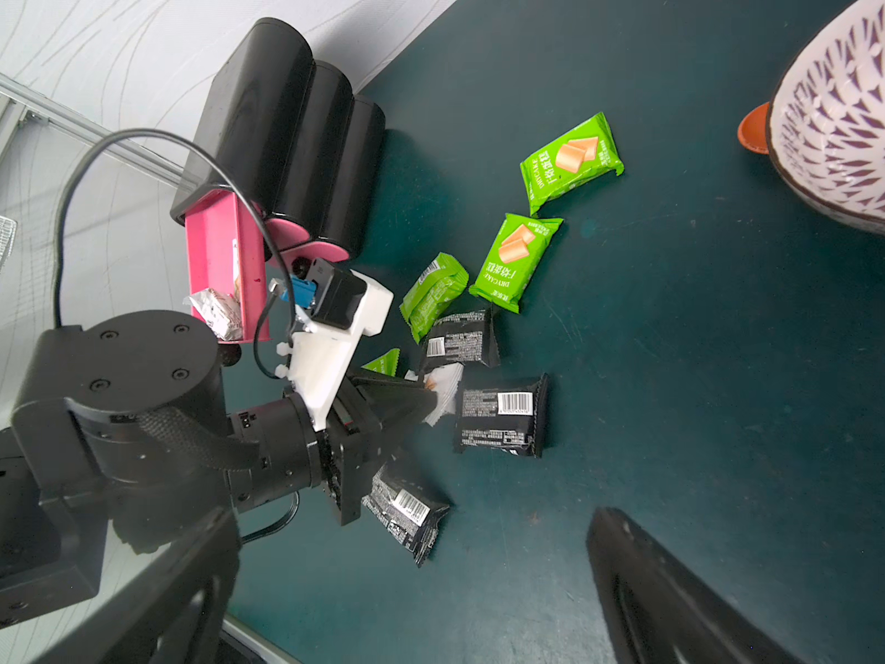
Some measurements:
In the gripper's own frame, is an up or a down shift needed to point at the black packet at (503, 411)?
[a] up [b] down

b

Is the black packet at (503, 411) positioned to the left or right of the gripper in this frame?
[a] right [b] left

a

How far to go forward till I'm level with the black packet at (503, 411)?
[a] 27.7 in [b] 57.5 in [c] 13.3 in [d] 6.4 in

d

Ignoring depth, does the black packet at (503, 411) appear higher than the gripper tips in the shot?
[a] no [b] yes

b

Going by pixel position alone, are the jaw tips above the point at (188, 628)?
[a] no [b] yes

b

